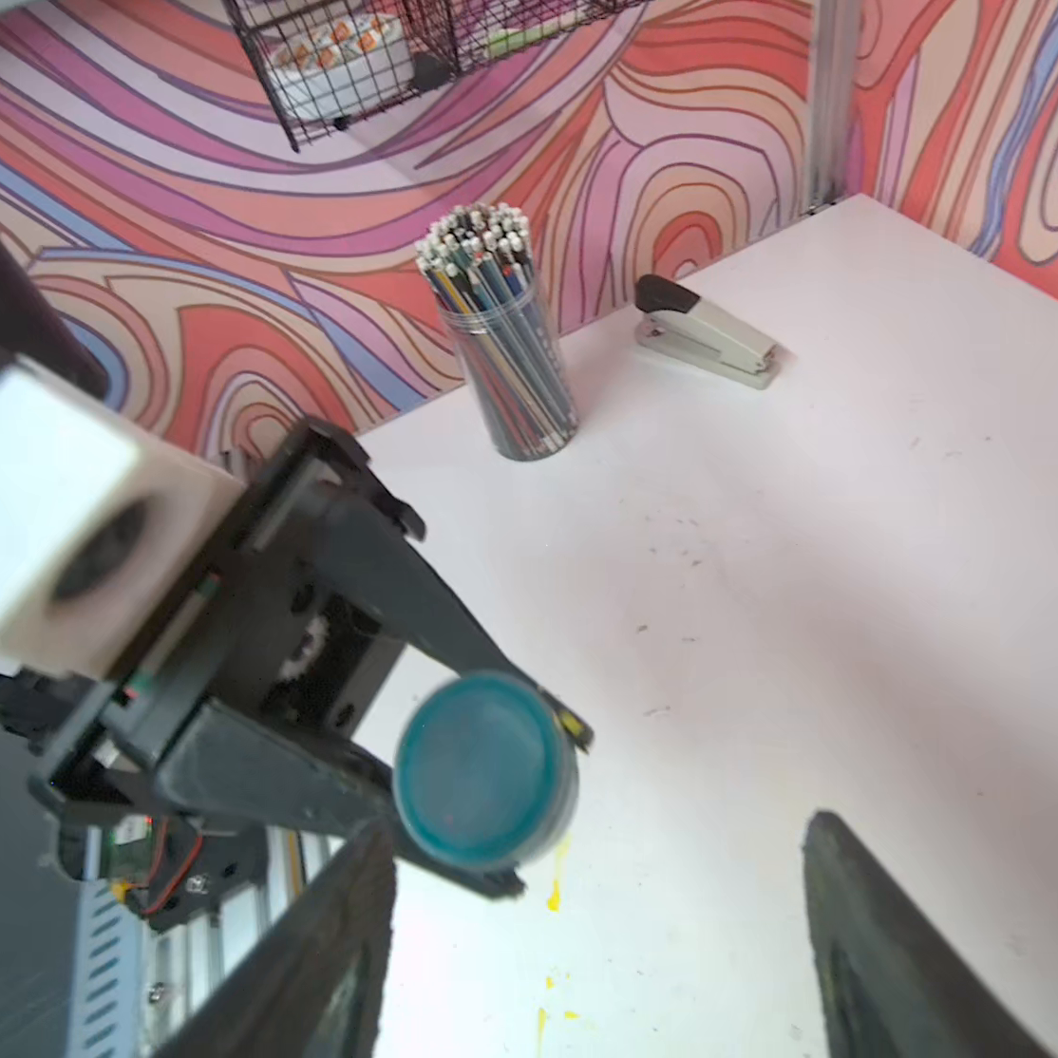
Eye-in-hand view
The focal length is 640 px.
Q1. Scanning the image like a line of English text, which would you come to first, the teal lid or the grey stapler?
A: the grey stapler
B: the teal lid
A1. B

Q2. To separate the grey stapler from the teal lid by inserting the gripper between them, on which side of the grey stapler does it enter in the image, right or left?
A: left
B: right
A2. A

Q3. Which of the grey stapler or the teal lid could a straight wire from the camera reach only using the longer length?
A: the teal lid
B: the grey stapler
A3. B

